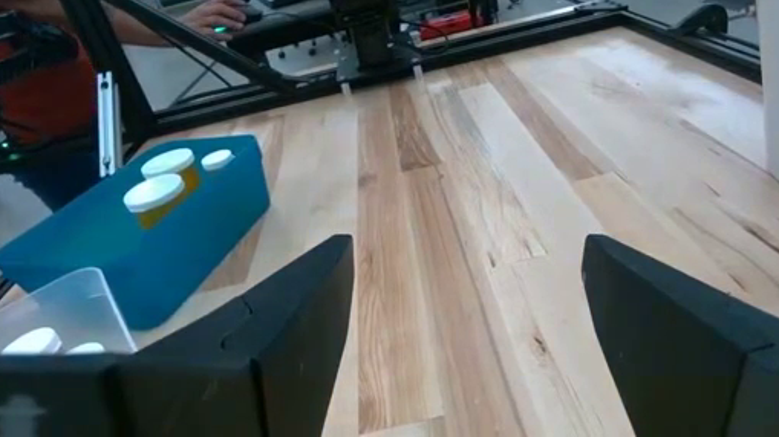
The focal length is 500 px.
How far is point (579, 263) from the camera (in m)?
0.323
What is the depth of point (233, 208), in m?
0.419
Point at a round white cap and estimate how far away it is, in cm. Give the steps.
Location: (173, 161)
Opposite edges: (141, 172), (193, 154)
Size in pixels = sqrt((193 - 141)**2 + (172 - 154)**2) = 55 px
Actual size ~ 4.5 cm
Depth = focal length * actual size / size in pixels = 500 * 4.5 / 55 = 40.9 cm
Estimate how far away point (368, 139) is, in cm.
56.8
